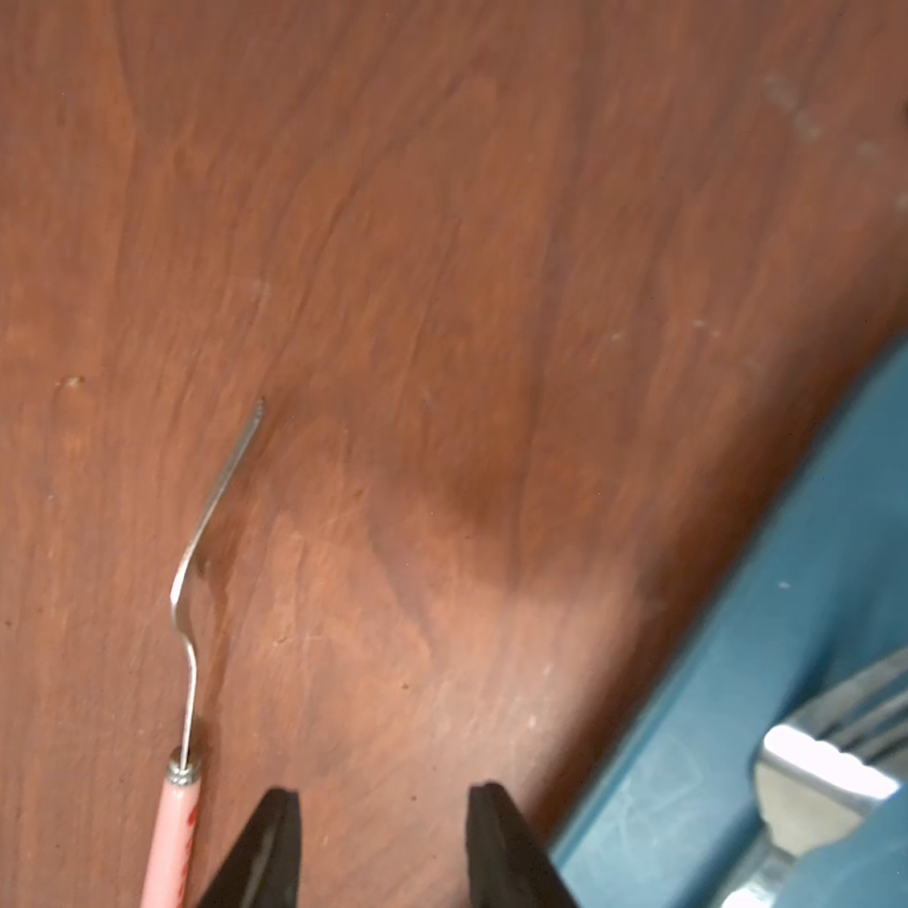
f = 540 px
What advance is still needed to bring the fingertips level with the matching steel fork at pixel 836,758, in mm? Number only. 13
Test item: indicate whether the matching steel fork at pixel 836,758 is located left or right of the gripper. right
